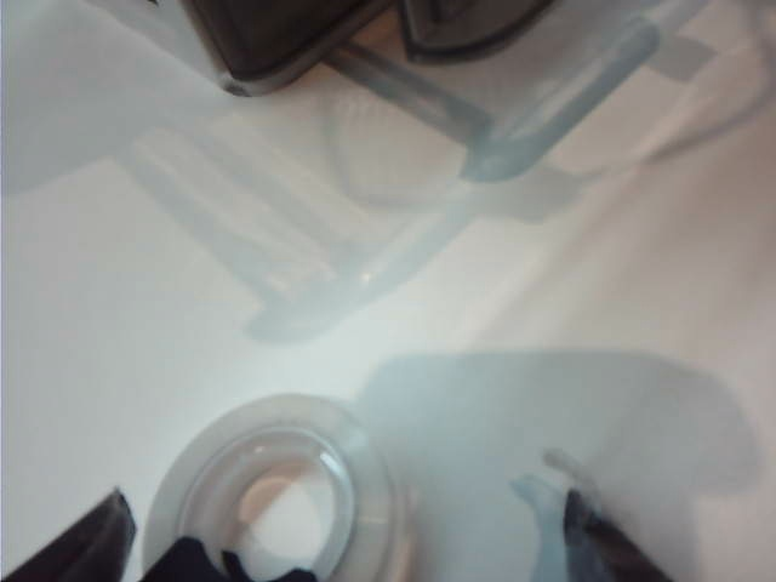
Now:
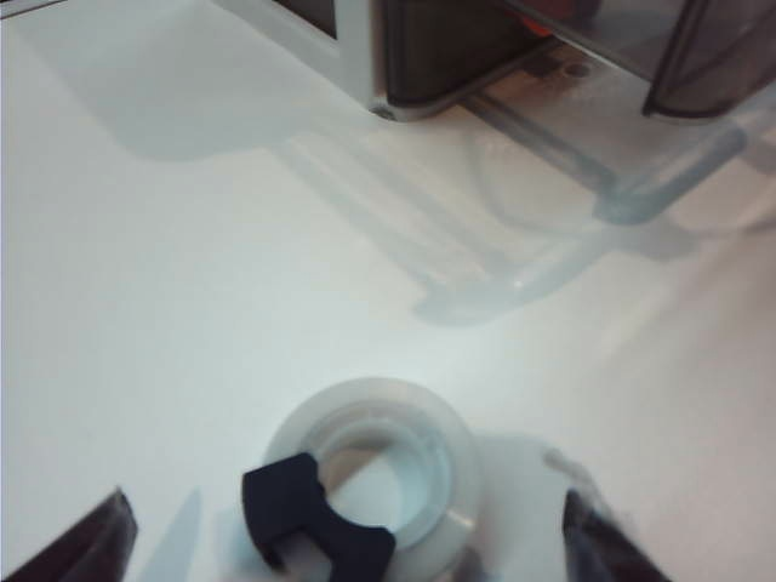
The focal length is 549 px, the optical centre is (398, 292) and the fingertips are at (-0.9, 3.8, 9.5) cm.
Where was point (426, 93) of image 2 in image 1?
[273, 59]
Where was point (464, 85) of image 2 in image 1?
[319, 38]
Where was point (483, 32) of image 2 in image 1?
out of view
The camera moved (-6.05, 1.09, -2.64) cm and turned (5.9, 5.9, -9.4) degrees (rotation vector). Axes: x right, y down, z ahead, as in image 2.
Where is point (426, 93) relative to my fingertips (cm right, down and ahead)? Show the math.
Same point in image 1: (273, 59)
Lens distortion: small
Without the rotation = (273, 59) rotated by (-5.9, -5.9, 9.4) degrees = (253, 97)
Shift in x = 253 - 426 = -173 px
Pixels from centre = 253 - 398 = -145 px
Depth = (focal length · move right - pixels from centre · move ahead) / shift = (549 · (-6.05) - (-145) · (-2.64)) / (-173) = (-3321.45 - 382.8) / (-173) = -3704.25 / (-173) = 21.4 cm
Right of the camera = (x - centre x) · depth / focal length = (426 - 398) · 21.4 / 549 = 1.1 cm
Down from the camera = (y - centre y) · depth / focal length = (93 - 292) · 21.4 / 549 = -7.8 cm
From the fingertips = (right, down, depth) - fingertips = (1.1, -7.8, 21.4) - (-0.9, 3.8, 9.5) = (2.0, -11.6, 11.9) cm
Between the fingers? no
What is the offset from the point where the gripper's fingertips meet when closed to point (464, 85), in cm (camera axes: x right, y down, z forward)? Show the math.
Same point in image 1: (319, 38)
Lens distortion: small
Without the rotation = (319, 38) rotated by (-5.9, -5.9, 9.4) degrees = (302, 87)
Shift in x = 302 - 464 = -162 px
Pixels from centre = 302 - 398 = -96 px
Depth = (focal length · move right - pixels from centre · move ahead) / shift = (549 · (-6.05) - (-96) · (-2.64)) / (-162) = (-3321.45 - 253.44) / (-162) = -3574.89 / (-162) = 22.1 cm
Right of the camera = (x - centre x) · depth / focal length = (464 - 398) · 22.1 / 549 = 2.7 cm
Down from the camera = (y - centre y) · depth / focal length = (85 - 292) · 22.1 / 549 = -8.3 cm
From the fingertips = (right, down, depth) - fingertips = (2.7, -8.3, 22.1) - (-0.9, 3.8, 9.5) = (3.6, -12.1, 12.6) cm
Between the fingers? no
